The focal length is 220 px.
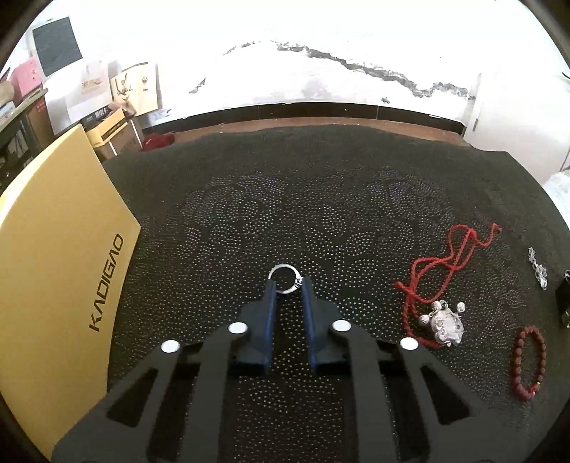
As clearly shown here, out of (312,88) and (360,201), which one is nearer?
(360,201)

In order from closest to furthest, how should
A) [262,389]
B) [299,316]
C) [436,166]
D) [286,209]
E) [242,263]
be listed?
[262,389] → [299,316] → [242,263] → [286,209] → [436,166]

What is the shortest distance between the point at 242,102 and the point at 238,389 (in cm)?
145.3

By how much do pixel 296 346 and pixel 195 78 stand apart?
148.8cm

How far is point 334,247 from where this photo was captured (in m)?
0.145

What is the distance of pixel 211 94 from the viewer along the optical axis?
3.741 feet

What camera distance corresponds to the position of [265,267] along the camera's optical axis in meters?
0.139

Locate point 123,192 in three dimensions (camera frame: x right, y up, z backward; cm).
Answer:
(-19.4, 4.6, -20.6)

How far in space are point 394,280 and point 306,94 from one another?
1.373m

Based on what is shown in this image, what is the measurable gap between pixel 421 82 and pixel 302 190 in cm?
156.5

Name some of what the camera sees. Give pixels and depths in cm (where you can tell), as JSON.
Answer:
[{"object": "ring", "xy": [285, 282]}, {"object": "cloth", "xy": [285, 199], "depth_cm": 17.6}]

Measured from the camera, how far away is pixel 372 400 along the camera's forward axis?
42 millimetres

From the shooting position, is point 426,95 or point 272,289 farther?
point 426,95

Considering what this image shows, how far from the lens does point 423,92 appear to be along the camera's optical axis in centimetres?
106.1

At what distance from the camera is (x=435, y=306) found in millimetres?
105

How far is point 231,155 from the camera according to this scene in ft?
0.742

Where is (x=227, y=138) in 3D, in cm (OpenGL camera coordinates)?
(-7.5, 11.9, -25.6)

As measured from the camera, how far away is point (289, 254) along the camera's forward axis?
0.472ft
